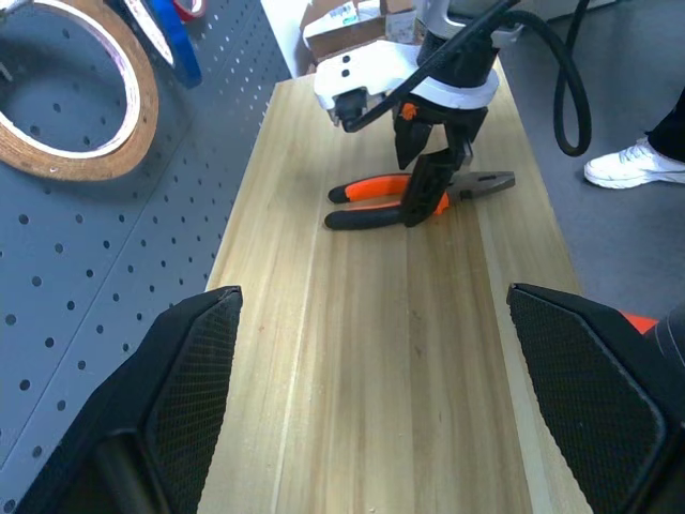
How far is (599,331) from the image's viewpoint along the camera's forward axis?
0.072 meters

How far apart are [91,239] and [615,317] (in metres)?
0.289

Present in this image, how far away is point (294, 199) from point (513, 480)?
28.9cm

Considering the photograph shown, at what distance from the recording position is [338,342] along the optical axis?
298 millimetres

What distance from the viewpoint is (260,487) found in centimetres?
25.2

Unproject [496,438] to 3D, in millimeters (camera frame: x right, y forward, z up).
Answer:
(85, 231, -99)

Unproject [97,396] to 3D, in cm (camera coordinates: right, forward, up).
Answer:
(-3.6, 6.2, -2.0)

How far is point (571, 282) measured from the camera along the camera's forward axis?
27.0cm

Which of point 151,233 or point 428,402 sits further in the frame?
point 151,233

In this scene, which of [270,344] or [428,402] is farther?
[270,344]

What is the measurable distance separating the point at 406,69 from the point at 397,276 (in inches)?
5.61

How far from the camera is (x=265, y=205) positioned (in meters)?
0.412

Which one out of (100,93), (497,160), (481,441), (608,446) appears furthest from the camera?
(497,160)

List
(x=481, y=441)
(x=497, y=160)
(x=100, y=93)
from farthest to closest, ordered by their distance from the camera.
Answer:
(x=497, y=160) > (x=100, y=93) > (x=481, y=441)

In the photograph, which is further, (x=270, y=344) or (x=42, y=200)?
(x=270, y=344)

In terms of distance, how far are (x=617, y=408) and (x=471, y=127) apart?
0.241 m

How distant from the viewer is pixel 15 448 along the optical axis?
214 millimetres

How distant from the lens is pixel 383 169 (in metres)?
0.395

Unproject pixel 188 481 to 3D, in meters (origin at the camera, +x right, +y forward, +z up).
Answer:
(-0.025, 0.069, -0.036)

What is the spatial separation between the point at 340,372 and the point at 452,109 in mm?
184

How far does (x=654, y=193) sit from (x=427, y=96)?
1.048m

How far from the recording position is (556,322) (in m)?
0.083

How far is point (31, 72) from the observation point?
24.0 cm
